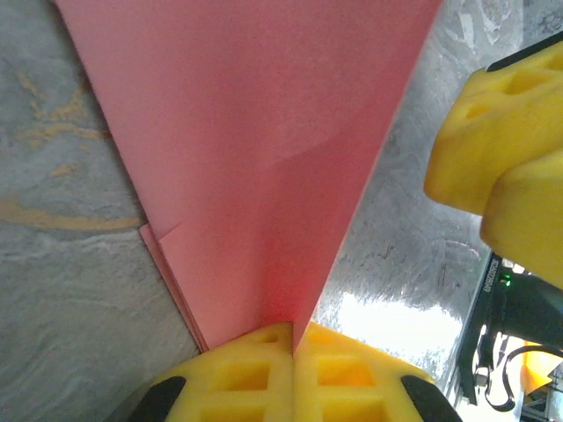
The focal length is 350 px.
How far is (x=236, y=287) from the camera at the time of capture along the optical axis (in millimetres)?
85

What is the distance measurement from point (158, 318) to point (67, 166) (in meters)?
0.034

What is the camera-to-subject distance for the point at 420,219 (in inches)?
7.13

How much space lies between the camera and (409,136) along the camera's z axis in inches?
6.40

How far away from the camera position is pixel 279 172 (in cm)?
9.5

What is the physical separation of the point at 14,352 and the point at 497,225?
8.3cm

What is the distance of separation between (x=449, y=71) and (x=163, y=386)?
0.708 feet

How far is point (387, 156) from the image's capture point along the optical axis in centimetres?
14.6

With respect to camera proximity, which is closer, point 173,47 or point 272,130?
point 173,47

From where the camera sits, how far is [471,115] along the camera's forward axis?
0.257 feet

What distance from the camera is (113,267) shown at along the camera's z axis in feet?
0.207

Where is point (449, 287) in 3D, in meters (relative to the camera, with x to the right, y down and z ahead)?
(0.113, 0.053, 0.237)

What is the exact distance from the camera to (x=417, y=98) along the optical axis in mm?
167

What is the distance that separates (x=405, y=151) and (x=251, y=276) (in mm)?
106

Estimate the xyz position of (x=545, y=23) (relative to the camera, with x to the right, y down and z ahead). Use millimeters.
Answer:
(319, -231, 419)

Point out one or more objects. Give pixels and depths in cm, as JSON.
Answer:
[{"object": "layers", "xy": [264, 132], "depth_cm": 9.0}]

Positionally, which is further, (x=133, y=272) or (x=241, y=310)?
(x=241, y=310)

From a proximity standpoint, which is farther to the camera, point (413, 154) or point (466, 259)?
point (466, 259)
